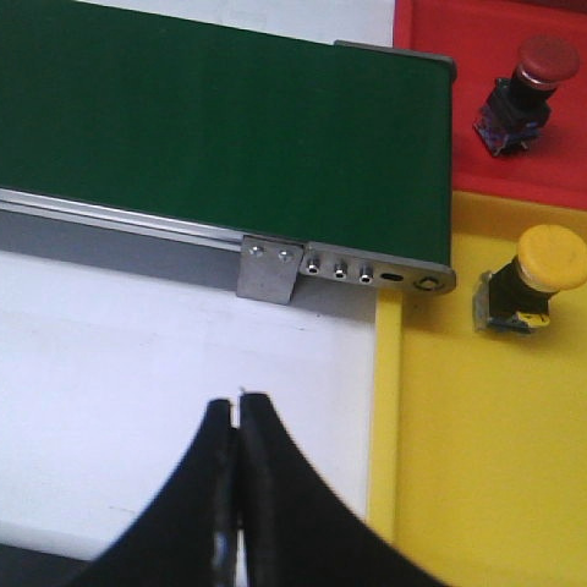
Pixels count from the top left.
1. Which is the closer of the yellow button located at [557, 259] and the red tray located at [575, 168] to the gripper's fingertips?
yellow button
2. which is closer to the gripper's fingertips, the yellow tray located at [499, 453] or the red button located at [548, 58]? give the object's name.
yellow tray
